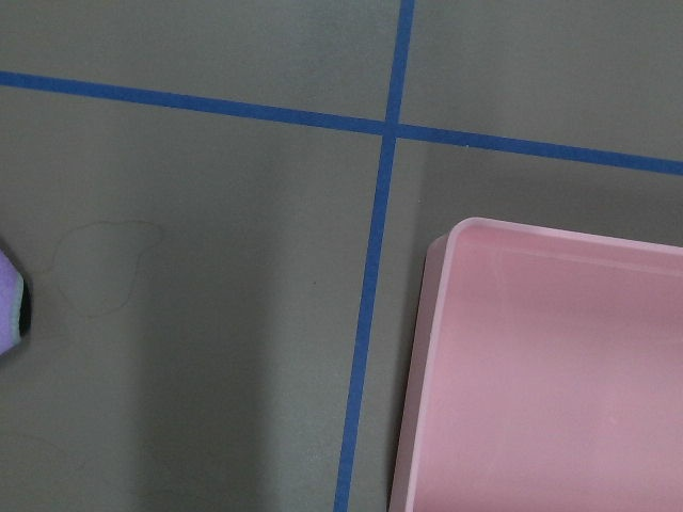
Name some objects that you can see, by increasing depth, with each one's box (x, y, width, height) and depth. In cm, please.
- purple object: [0, 252, 25, 102]; 34.0 cm
- pink plastic bin: [390, 219, 293, 293]; 35.9 cm

